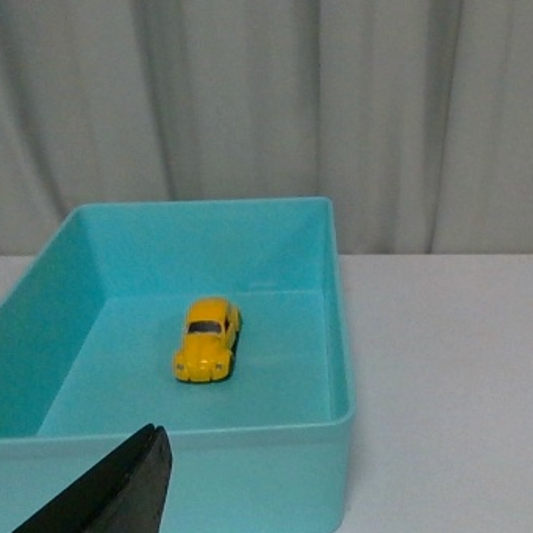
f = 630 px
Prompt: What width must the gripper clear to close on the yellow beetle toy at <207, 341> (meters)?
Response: About 0.04 m, judging by the image.

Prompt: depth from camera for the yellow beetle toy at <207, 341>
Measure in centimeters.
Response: Its depth is about 50 cm.

